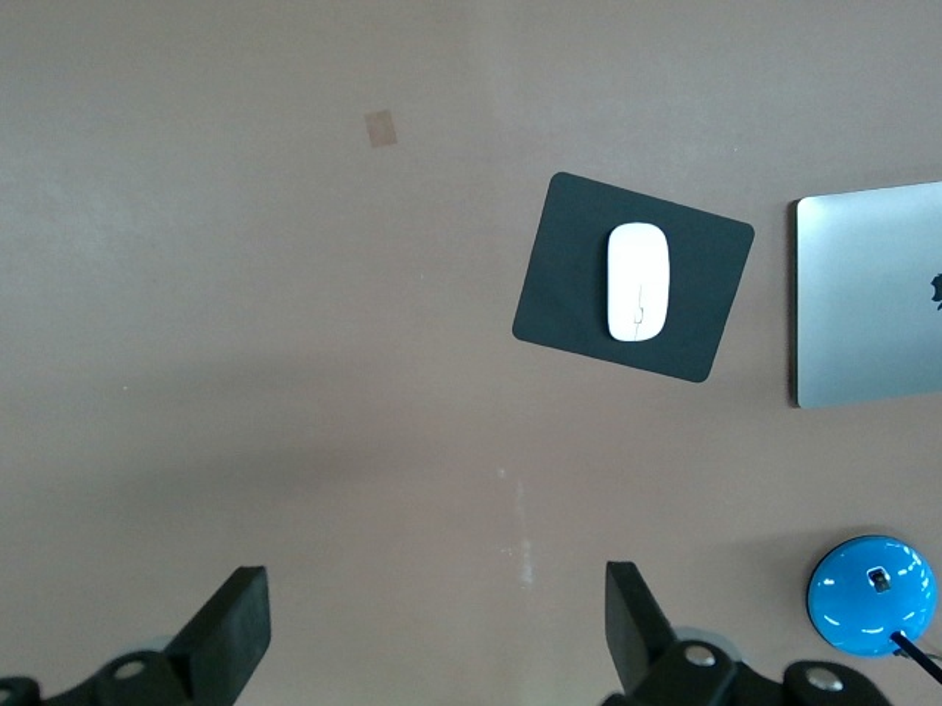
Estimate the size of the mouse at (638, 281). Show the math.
Real size ≈ 11.2 cm
Endpoints: (638, 222), (638, 340)
Size in the image = 340 − 222 = 118 px
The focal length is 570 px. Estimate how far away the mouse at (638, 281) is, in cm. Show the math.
Depth = focal length × real size / size in the image = 570 × 11.2 / 118 = 54.1 cm
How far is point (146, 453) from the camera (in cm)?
56.4
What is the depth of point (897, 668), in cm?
66.7
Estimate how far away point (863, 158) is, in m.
0.547
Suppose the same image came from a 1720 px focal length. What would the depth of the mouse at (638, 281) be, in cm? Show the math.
Depth = focal length × real size / size in the image = 1720 × 11.2 / 118 = 163.3 cm
